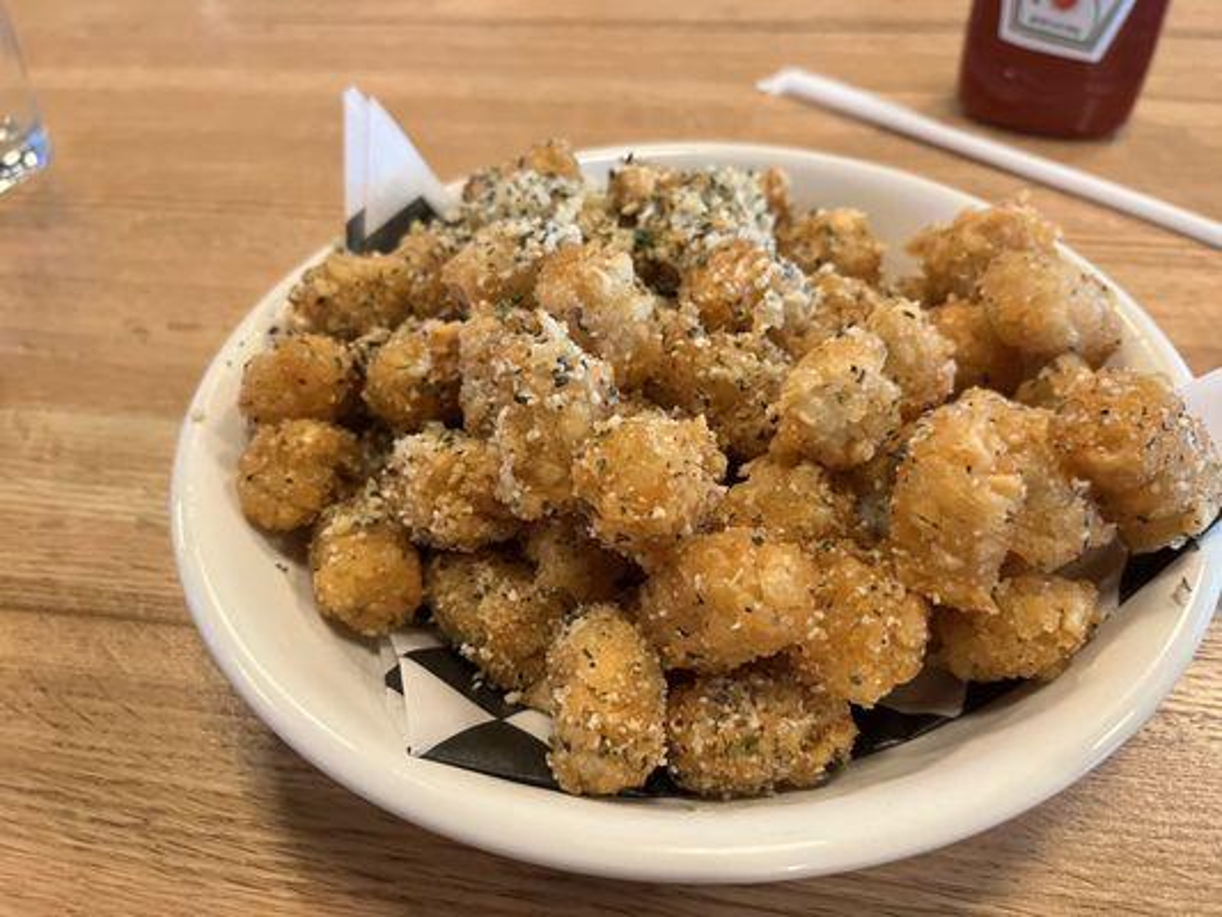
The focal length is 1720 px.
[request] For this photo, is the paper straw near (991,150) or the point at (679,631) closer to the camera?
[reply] the point at (679,631)
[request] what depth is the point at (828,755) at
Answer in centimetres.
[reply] 29.1 cm
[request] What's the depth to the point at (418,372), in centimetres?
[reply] 32.8 cm
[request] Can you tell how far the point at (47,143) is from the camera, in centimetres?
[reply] 54.2 cm
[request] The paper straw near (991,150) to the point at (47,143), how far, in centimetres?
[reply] 29.1 cm
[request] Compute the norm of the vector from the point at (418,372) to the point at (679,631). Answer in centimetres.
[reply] 7.6 cm
